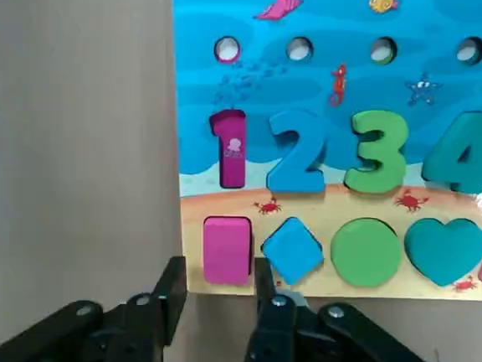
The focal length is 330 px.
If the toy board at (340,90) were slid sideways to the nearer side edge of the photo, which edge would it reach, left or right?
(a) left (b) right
b

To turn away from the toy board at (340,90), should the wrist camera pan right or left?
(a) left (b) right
a

